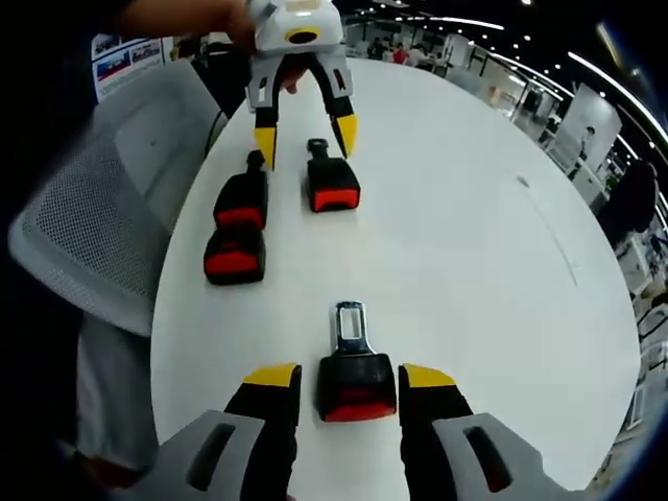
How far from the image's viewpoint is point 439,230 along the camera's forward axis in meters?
0.24

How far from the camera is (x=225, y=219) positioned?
0.18 metres

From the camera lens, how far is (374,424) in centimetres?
13.1

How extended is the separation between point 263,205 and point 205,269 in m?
0.08

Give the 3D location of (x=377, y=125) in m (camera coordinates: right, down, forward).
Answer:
(0.070, -0.259, 0.370)

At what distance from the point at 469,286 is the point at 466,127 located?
0.52 metres

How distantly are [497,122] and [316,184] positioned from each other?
0.95 metres

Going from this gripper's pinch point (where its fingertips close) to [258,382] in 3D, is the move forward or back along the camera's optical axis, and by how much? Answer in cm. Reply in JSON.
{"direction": "back", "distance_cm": 4.5}

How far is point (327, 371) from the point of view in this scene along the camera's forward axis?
5.26 inches

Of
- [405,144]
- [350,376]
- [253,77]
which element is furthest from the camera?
[405,144]

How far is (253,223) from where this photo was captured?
19.0cm

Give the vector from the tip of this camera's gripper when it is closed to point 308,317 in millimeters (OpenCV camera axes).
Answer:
(-30, -15, 47)

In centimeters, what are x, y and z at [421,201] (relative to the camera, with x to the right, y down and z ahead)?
(10.0, -7.2, 25.8)

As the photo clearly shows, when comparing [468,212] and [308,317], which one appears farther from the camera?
[468,212]

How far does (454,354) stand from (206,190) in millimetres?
333

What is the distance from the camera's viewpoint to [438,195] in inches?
10.62

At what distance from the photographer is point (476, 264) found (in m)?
0.22

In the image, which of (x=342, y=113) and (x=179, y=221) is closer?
(x=342, y=113)

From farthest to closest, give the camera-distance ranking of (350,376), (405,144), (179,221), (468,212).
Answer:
1. (405,144)
2. (468,212)
3. (179,221)
4. (350,376)

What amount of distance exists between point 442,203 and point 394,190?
0.219ft

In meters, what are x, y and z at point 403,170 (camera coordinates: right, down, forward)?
(0.089, -0.127, 0.291)

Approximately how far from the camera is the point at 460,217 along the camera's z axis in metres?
0.25

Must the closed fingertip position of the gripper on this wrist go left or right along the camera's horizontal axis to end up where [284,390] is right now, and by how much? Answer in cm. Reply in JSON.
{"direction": "left", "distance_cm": 2.7}

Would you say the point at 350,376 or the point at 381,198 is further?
the point at 381,198

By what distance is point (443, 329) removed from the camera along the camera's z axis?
17.5 centimetres

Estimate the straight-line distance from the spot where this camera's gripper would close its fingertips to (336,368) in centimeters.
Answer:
1.4

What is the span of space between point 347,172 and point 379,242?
0.273ft
